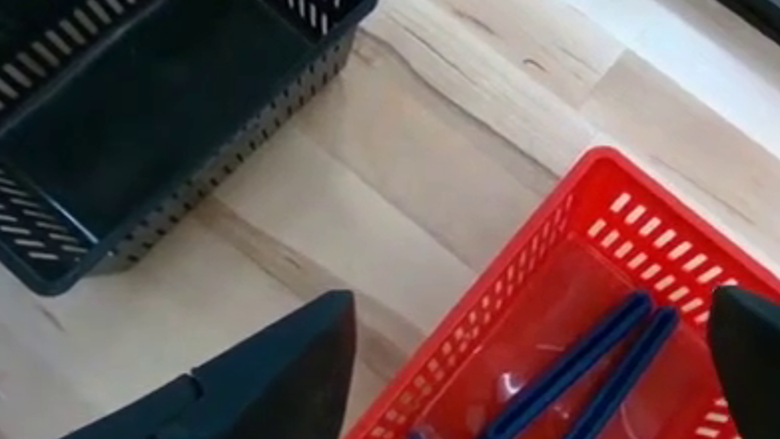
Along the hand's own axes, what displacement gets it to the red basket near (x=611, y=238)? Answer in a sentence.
The fingertips will meet the red basket near (x=611, y=238) after a gripper-frame move of 4.0 centimetres to the right, 4.7 centimetres down and 15.0 centimetres forward.
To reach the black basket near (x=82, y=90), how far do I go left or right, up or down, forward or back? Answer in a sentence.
It's 18.3 centimetres to the left, 0.8 centimetres up and 18.0 centimetres forward.
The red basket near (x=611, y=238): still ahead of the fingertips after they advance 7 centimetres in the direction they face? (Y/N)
Y
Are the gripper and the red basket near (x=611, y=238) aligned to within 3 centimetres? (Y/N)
N
